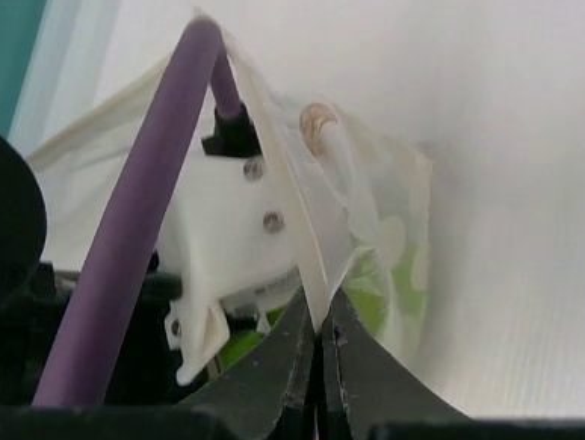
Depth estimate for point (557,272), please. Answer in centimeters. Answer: 30.3 centimeters
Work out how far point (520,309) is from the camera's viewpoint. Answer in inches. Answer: 12.1 inches
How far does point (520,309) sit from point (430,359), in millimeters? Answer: 56 millimeters
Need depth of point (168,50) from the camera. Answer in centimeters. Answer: 42.8 centimeters
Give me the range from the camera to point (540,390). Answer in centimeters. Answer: 29.8 centimeters
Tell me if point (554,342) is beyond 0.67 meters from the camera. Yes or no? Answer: no
